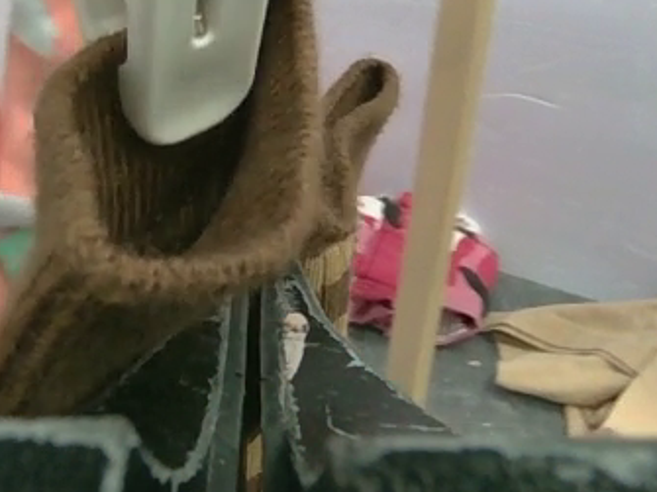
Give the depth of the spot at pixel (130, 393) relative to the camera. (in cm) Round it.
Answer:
Somewhere near 9 cm.
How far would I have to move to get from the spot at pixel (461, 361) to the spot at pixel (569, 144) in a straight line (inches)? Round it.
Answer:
Estimated: 9 in.
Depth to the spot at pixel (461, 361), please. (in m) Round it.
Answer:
I'd estimate 0.72 m.
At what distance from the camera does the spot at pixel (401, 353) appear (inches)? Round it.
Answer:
Somewhere near 20 in.
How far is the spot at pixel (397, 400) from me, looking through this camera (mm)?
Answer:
The depth is 86 mm.
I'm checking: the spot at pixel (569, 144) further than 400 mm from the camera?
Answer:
yes
